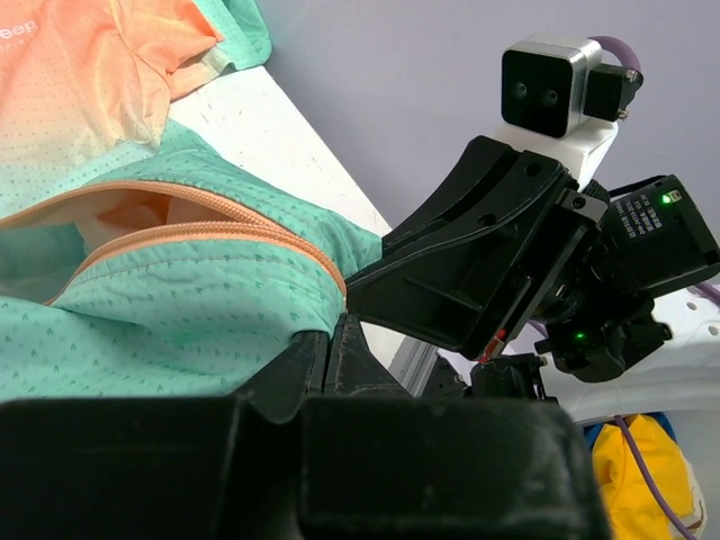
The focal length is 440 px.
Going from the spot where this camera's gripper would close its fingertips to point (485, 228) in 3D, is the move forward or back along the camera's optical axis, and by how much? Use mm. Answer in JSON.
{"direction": "forward", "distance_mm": 44}

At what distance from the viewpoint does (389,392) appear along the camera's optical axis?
82 millimetres

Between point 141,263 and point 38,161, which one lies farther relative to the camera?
point 38,161

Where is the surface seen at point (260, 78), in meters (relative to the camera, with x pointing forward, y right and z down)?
(0.638, -0.132, -0.285)

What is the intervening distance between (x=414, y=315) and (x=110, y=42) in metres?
0.430

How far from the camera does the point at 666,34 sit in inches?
19.31

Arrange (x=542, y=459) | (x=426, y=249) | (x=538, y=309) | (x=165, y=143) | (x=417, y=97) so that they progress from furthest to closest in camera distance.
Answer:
1. (x=417, y=97)
2. (x=165, y=143)
3. (x=538, y=309)
4. (x=426, y=249)
5. (x=542, y=459)

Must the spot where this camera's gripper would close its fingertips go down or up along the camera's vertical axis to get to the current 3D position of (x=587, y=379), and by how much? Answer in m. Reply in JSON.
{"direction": "down", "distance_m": 0.060}

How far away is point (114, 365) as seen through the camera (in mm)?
141

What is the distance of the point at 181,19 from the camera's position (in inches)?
21.08

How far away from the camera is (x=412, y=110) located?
0.661 m

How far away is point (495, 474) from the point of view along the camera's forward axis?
3.1 centimetres

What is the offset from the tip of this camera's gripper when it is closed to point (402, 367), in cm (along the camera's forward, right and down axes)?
(40.5, 6.9, 10.0)

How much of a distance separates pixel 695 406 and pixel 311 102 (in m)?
0.638

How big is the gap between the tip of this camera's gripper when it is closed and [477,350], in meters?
0.094

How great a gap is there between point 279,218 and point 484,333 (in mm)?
122

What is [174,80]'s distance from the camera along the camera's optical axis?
1.639 ft

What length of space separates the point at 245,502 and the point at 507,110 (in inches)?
9.57

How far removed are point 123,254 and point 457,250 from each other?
0.135m

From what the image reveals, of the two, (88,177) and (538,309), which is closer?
(538,309)

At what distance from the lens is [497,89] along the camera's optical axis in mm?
603

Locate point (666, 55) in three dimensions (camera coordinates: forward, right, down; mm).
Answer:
(498, 359, -249)

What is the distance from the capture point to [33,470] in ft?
0.103

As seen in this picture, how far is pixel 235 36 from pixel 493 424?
72.2 cm

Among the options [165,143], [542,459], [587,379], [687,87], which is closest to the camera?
[542,459]

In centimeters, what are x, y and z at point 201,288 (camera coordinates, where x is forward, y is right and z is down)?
(12.7, -4.3, 0.4)
